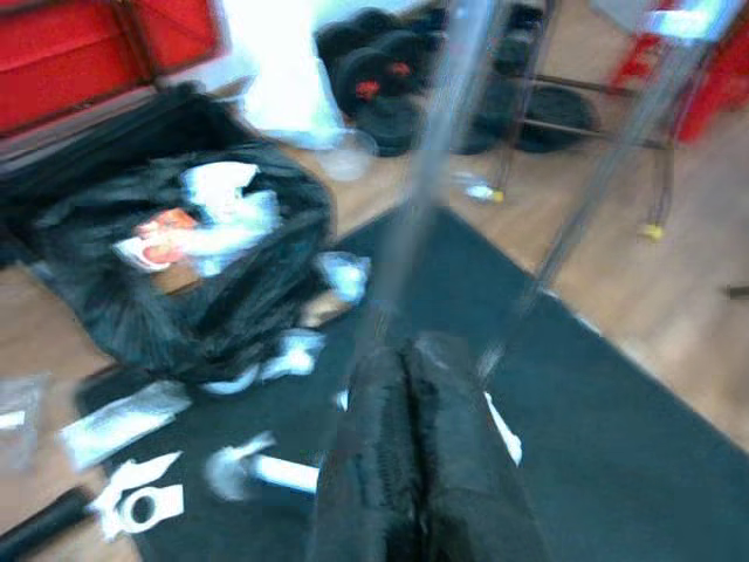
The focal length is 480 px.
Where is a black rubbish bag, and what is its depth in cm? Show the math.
Location: (82, 199)
Opposite edges: (100, 128), (275, 348)
Size in the image = √((275 − 100)² + (348 − 128)²) = 281 px
Physical size ≈ 53.5 cm
Depth = focal length × physical size ÷ size in the image = 480 × 53.5 ÷ 281 = 91.4 cm
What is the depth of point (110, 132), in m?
0.90
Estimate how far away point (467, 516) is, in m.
0.08
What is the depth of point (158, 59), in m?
1.16
